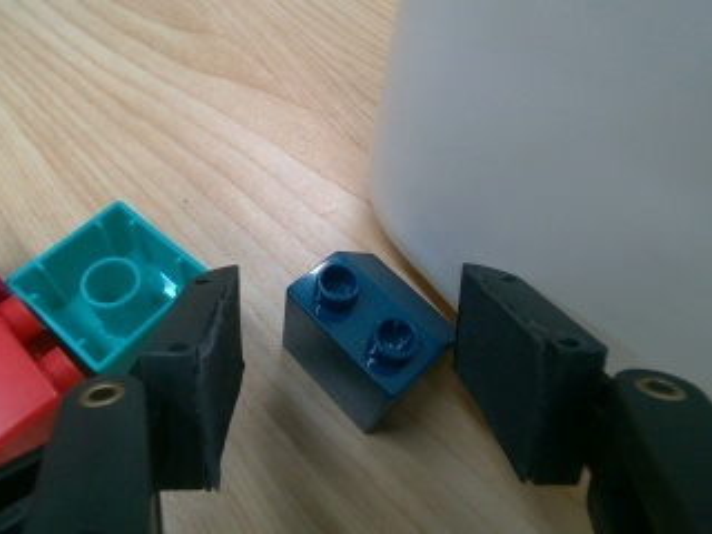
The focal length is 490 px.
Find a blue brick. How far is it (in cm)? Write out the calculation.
Pixel: (368, 337)
Opposite edges: (305, 276), (412, 383)
Span in pixels = sqrt((412 - 305)^2 + (383 - 276)^2) = 151 px
Physical span: about 3.1 cm
Distance = focal length * physical span / span in pixels = 490 * 3.1 / 151 = 10.1 cm
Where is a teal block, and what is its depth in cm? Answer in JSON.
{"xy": [103, 283], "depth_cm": 11.2}
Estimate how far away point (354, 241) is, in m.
0.146
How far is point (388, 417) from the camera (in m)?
0.118
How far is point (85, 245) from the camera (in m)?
0.114
